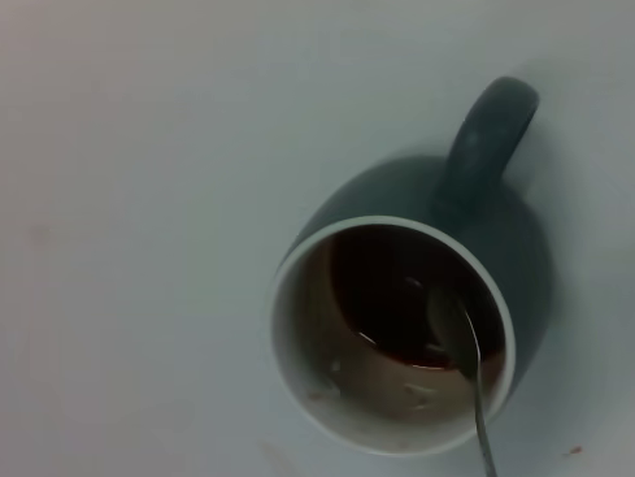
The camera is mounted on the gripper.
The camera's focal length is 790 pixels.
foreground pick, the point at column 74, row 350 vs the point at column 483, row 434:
the point at column 483, row 434
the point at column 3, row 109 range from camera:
35.8 centimeters
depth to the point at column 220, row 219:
33.8 centimeters
